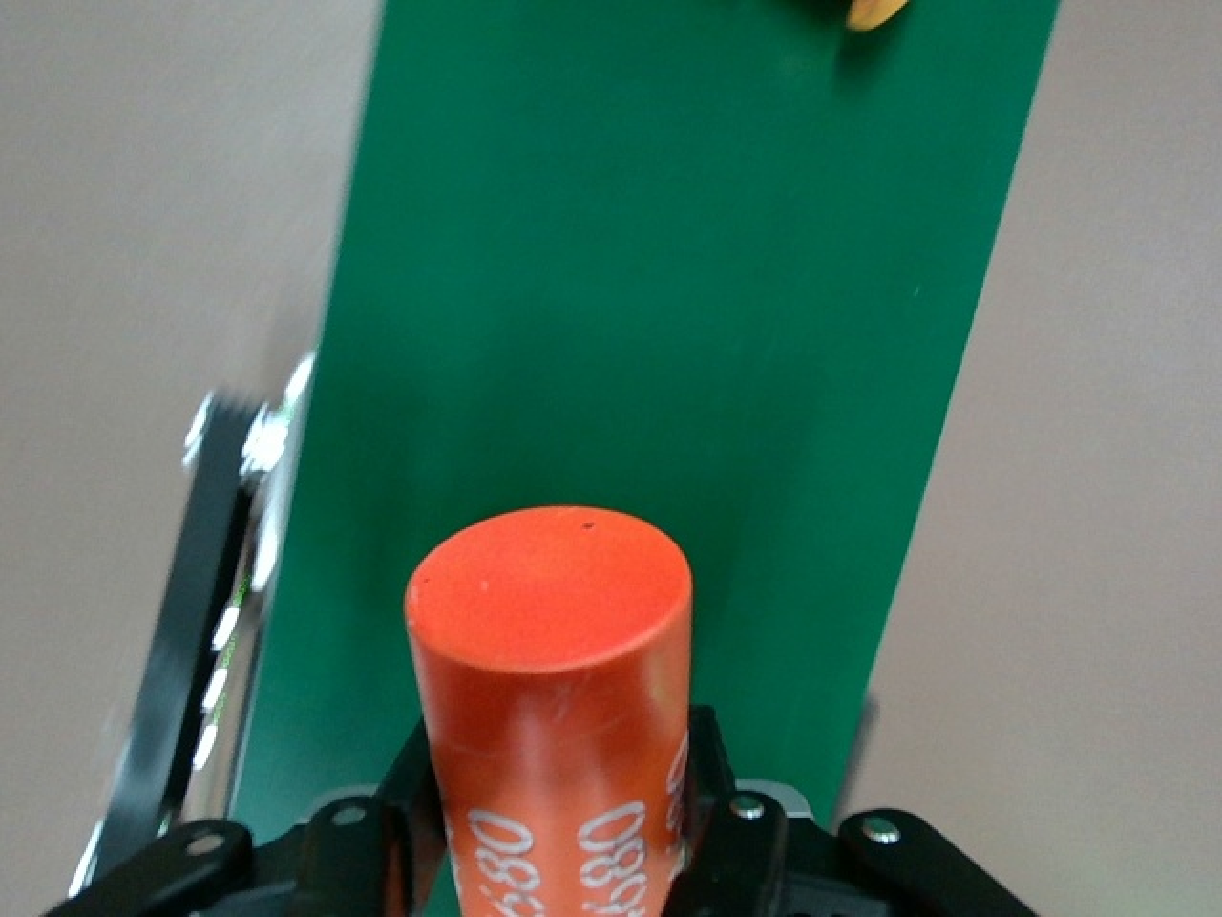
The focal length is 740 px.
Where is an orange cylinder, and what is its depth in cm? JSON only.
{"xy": [548, 616], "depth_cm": 10.9}
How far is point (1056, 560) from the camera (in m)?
0.290
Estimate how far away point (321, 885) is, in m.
0.092
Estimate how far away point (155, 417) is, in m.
0.208
